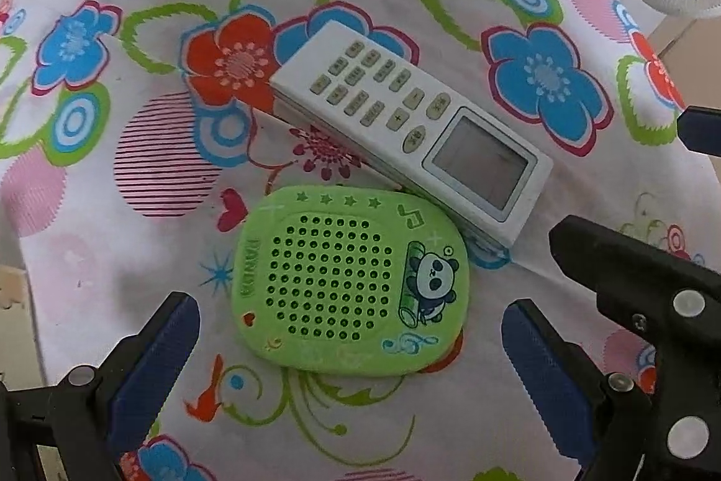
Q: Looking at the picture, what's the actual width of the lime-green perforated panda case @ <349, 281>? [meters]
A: roughly 0.090m
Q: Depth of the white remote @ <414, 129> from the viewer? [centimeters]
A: roughly 14.7cm
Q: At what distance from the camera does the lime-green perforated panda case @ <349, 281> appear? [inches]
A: roughly 5.5in
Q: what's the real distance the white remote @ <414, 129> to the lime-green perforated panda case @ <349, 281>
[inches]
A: roughly 2.5in
